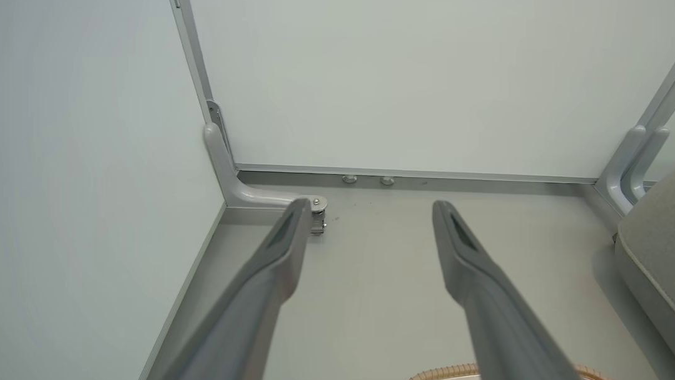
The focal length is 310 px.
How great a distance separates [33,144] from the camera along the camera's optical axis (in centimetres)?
25.9

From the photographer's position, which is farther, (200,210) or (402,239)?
(402,239)

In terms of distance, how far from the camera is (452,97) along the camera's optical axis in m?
0.619

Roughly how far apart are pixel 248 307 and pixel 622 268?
74.4 cm

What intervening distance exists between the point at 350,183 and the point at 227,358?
30.49 inches

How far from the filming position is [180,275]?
0.494 m

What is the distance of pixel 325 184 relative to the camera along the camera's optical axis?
0.827 metres

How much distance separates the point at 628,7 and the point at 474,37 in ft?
0.930

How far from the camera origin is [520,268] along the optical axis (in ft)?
2.026

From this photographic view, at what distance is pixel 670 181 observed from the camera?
451 mm

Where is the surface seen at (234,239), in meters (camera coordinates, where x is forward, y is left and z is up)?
(0.685, 0.223, -0.108)

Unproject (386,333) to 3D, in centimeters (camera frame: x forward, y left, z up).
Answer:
(52.3, -8.6, -25.0)

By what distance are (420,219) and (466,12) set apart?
0.440 m

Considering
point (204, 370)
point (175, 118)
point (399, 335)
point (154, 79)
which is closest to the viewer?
point (204, 370)

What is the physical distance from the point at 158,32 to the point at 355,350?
1.806ft

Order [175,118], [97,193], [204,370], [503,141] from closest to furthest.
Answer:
[204,370], [97,193], [175,118], [503,141]

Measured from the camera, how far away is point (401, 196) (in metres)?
0.792

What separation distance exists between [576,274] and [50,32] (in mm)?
889

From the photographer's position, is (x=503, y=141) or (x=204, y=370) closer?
(x=204, y=370)

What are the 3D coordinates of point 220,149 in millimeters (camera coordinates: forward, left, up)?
(573, 211, 73)

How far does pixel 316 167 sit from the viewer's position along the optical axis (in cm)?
75.1

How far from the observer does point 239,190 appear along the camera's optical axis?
0.633 m

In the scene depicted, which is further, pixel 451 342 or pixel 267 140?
pixel 267 140
